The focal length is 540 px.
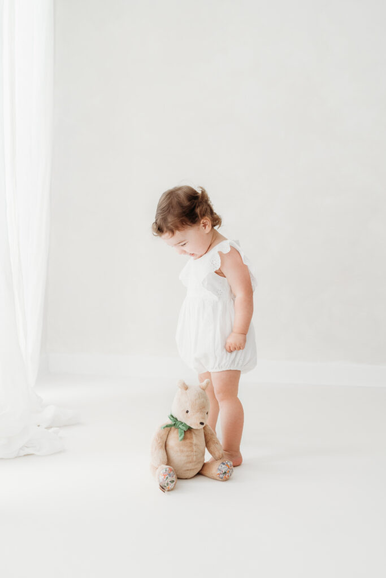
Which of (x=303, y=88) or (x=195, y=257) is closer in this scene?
(x=195, y=257)

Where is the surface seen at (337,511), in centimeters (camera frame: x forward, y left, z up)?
(103, -28, -43)

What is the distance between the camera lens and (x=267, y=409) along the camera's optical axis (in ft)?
6.24

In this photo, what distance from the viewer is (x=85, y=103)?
266cm

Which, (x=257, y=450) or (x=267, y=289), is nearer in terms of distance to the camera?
(x=257, y=450)

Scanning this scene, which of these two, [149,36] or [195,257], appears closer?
[195,257]

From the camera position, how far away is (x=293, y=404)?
1987 mm

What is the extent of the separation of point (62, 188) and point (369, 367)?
67.1 inches

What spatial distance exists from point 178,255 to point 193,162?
45 centimetres

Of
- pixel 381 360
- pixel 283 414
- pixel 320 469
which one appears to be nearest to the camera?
pixel 320 469

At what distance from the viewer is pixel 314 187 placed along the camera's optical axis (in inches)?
97.2

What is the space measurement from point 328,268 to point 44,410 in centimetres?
142

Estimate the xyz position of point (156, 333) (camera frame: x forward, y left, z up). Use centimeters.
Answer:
(261, 18, -22)

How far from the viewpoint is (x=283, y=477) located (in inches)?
47.4

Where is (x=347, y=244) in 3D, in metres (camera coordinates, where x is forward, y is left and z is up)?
(2.45, -0.71, 0.20)

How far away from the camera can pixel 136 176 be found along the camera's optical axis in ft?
8.58

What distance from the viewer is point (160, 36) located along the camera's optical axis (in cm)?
258

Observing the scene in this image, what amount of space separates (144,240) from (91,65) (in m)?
0.91

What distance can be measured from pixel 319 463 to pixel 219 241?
24.0 inches

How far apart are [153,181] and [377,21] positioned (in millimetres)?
1238

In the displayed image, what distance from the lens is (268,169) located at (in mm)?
2506

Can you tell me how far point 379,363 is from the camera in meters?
2.41

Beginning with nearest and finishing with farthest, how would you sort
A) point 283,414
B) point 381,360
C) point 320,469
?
point 320,469 → point 283,414 → point 381,360
